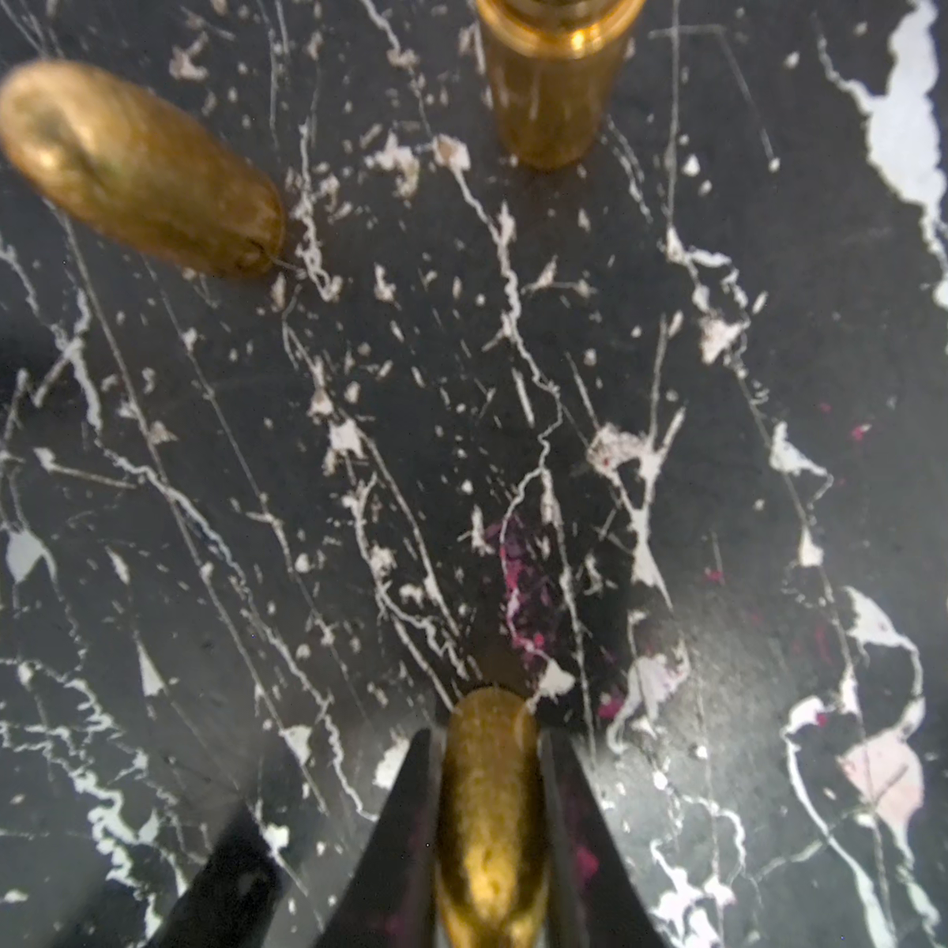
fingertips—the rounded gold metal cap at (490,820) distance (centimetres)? roughly 2.1 cm
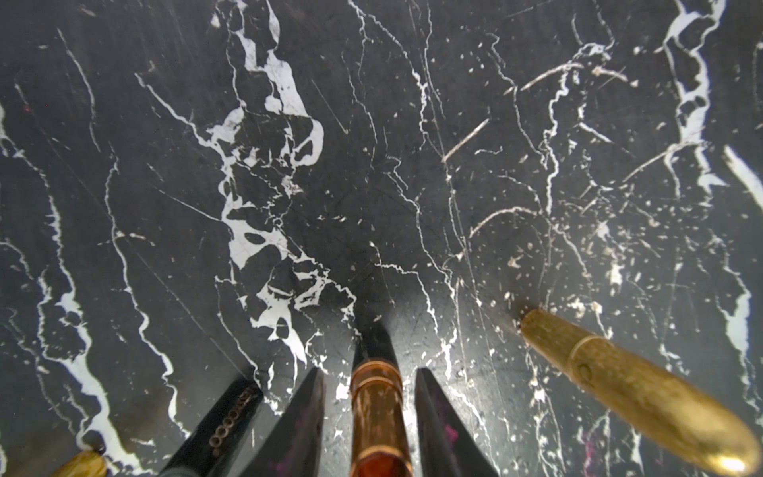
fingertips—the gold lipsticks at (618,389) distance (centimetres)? roughly 7.7 cm
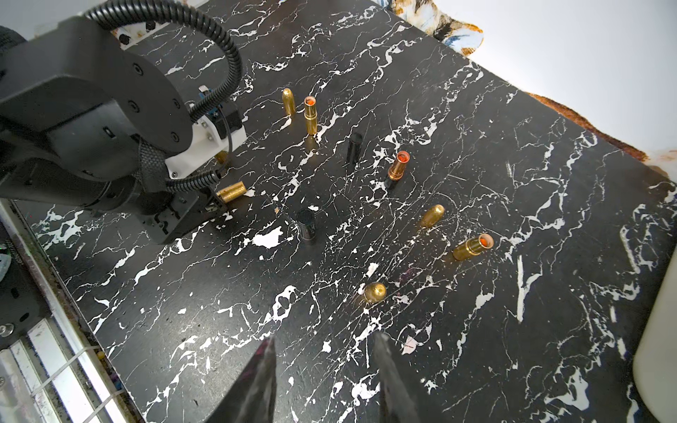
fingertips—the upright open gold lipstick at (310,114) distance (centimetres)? roughly 31.7 cm
